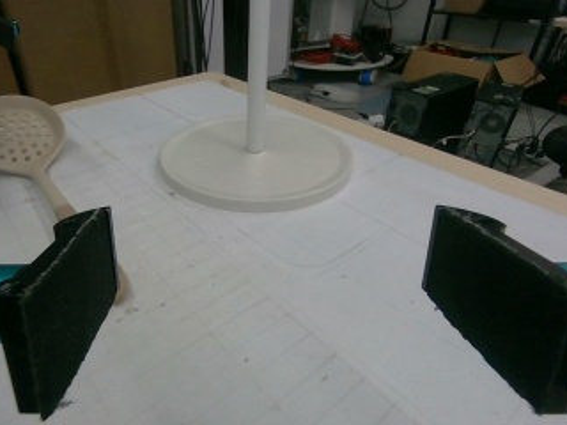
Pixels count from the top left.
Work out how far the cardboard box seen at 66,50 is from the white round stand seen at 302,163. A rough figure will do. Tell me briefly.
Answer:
About 1.53 m, straight-line.
